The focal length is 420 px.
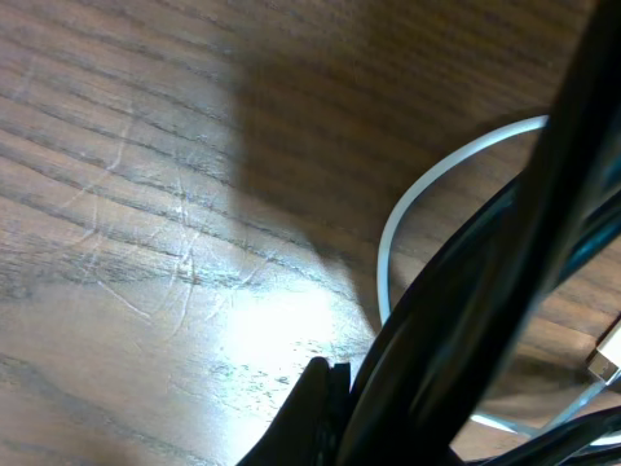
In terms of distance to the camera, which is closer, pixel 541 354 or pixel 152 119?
pixel 152 119

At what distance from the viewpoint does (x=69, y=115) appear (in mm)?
106

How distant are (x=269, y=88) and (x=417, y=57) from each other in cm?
3.6

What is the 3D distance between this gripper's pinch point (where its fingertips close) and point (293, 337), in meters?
0.035

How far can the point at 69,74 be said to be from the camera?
0.102 metres

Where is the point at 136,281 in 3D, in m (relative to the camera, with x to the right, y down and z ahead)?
(-0.047, 0.013, 0.121)

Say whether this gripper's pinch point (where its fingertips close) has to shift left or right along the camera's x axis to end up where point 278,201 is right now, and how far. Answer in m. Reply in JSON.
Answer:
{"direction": "left", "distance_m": 0.017}

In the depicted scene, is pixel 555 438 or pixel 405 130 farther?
pixel 555 438

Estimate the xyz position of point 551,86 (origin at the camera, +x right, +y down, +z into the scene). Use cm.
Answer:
(6.1, -3.7, 10.0)

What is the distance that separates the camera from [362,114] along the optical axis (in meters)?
0.104

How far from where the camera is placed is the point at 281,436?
6.2cm

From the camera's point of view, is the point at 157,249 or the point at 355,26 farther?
the point at 157,249

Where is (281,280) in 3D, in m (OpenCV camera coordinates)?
(-0.008, 0.013, 0.120)

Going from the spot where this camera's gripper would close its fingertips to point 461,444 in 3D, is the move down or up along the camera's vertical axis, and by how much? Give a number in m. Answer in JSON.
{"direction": "down", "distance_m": 0.040}

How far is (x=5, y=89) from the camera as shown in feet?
0.341

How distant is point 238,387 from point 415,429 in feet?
0.270

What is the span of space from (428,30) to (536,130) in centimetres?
3.8

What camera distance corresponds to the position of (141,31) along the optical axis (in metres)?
0.099

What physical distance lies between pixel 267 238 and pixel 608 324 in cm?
11.1

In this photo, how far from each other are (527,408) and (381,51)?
0.124 meters

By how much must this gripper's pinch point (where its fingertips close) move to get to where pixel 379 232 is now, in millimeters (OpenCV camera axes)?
(10, -34, 20)

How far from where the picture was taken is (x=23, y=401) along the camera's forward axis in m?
0.135

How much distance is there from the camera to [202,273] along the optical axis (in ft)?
0.393

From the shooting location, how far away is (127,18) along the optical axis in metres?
0.098

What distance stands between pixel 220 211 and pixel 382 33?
0.197ft
